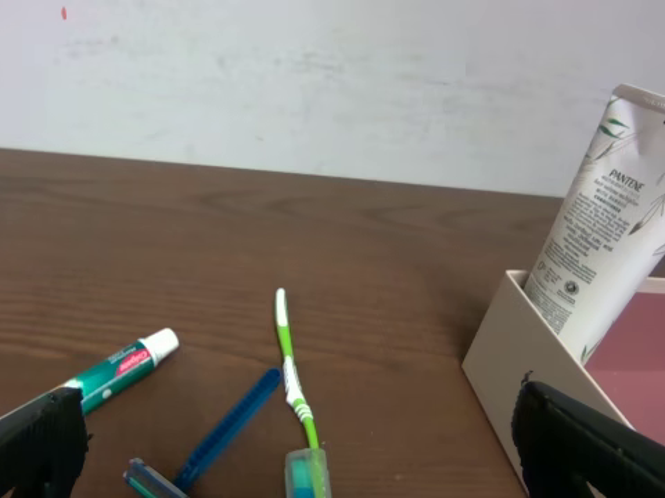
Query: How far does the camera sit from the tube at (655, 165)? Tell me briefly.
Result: Approximately 8.5 in.
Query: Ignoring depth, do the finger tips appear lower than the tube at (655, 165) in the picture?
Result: Yes.
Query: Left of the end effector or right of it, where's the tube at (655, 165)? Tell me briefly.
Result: Going by the photo, right.
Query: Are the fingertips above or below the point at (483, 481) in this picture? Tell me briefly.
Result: In the picture, the fingertips are above the point at (483, 481).
